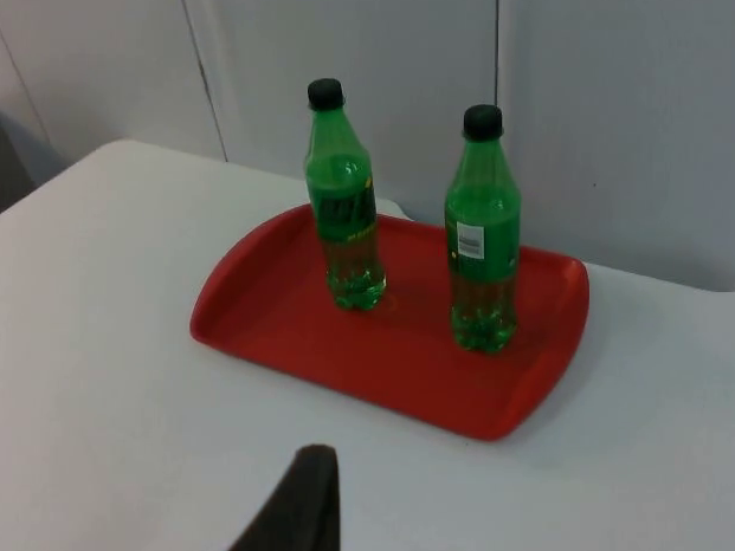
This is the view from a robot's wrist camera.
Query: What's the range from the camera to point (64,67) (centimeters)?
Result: Depth: 104.9 cm.
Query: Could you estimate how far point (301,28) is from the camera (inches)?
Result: It's roughly 32.0 in from the lens.
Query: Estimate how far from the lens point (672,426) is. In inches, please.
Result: Depth: 23.8 in.
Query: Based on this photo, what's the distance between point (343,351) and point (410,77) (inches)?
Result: It comes to 12.1 in.
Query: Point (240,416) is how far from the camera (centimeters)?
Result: I'd say 65.7 cm.
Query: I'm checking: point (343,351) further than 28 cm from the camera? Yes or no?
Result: yes
